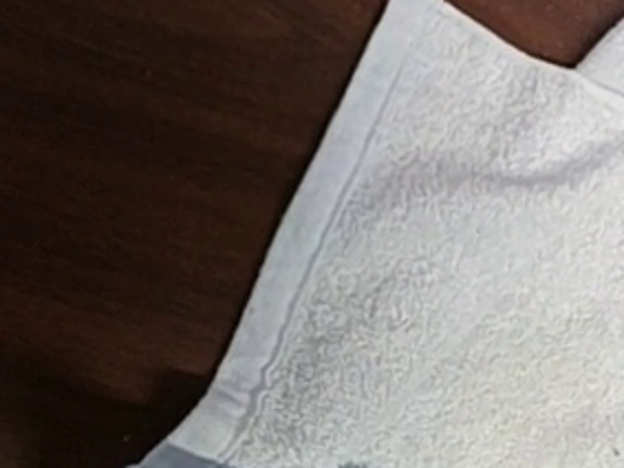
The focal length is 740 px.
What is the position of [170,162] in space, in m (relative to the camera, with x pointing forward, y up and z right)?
(0.207, 0.020, -0.040)

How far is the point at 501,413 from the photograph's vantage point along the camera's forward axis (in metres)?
0.247

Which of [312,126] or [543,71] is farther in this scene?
[543,71]

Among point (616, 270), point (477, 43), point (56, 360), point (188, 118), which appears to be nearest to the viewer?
point (56, 360)

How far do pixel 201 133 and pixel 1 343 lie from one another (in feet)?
0.269

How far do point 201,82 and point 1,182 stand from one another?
65 mm

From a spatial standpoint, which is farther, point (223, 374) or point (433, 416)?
point (433, 416)

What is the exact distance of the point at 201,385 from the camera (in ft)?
0.676

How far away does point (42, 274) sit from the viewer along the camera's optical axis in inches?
7.39

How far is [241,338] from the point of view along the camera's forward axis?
20.9 centimetres

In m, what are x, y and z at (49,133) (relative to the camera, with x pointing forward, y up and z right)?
(0.191, 0.026, -0.071)

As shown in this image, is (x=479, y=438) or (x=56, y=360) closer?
(x=56, y=360)

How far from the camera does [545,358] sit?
259 mm

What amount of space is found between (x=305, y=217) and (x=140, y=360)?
65mm

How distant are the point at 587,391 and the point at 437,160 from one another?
11.0cm

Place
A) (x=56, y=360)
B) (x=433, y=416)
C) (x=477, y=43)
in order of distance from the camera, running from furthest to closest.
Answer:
(x=477, y=43) → (x=433, y=416) → (x=56, y=360)

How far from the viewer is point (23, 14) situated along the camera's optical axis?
0.189m

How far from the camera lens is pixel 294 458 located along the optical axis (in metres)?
0.207

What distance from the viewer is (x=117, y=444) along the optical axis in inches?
7.59

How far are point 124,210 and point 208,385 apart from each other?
54mm

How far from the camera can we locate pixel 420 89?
24.5 centimetres

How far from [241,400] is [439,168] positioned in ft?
0.327

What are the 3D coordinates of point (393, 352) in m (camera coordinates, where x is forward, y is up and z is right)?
(0.230, -0.037, 0.025)
